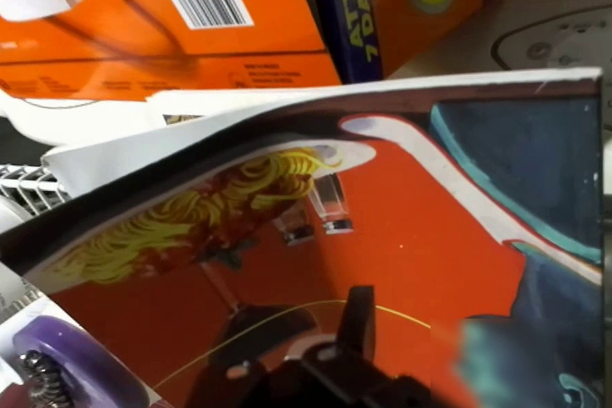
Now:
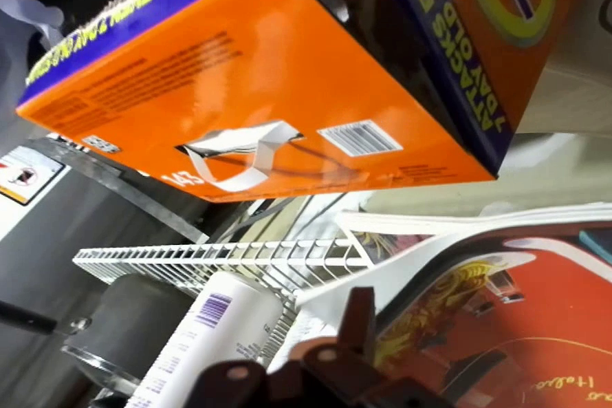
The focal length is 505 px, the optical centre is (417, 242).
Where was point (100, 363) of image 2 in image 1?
out of view
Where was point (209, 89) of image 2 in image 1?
out of view
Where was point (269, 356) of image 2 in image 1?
[14, 313]
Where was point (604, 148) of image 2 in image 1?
hidden
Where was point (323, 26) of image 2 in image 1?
out of view
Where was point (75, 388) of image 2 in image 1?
out of view
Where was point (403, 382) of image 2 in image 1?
on the gripper
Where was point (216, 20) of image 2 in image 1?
out of view
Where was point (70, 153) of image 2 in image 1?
out of view
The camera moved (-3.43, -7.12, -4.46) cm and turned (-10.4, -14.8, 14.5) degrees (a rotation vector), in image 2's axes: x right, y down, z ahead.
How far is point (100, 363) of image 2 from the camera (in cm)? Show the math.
Same point in image 1: out of view, so can't triangulate
Depth by eye ≈ 59.0 cm
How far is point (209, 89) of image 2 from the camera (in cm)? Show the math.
Same point in image 1: out of view, so can't triangulate
Depth by eye ≈ 24.6 cm
